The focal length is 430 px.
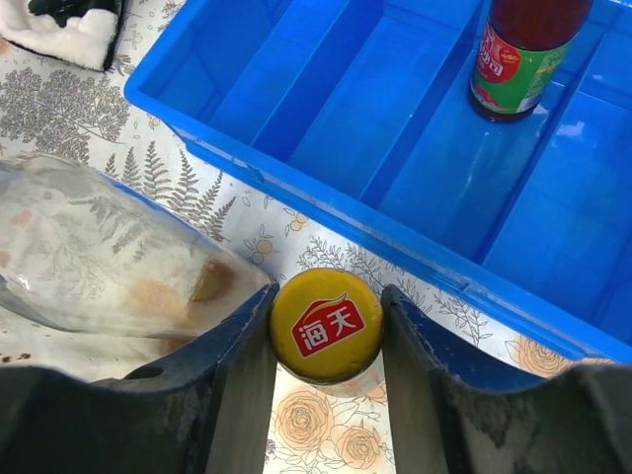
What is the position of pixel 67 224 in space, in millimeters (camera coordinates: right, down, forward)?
(-75, -4, 131)

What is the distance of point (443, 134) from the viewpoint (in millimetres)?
323

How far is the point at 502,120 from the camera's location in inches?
12.35

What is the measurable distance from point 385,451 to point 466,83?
27.8cm

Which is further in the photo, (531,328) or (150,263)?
(531,328)

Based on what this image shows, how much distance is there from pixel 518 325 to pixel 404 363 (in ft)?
0.702

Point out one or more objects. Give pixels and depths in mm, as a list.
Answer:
- yellow cap (325, 325): 116 mm
- tray (447, 143): 321 mm

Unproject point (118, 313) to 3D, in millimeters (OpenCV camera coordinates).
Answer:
(-69, 27, 152)

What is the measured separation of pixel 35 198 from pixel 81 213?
0.50 inches

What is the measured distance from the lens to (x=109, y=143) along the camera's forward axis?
383 mm

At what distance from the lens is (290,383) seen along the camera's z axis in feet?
0.983

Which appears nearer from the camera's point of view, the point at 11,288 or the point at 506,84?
the point at 11,288

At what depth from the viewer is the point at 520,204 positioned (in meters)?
0.300

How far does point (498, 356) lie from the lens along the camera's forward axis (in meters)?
0.280

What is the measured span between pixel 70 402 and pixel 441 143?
0.319 m

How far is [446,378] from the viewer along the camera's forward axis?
6.8 cm

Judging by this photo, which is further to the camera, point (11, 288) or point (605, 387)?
point (11, 288)

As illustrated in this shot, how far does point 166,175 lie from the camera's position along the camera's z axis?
36.3 cm
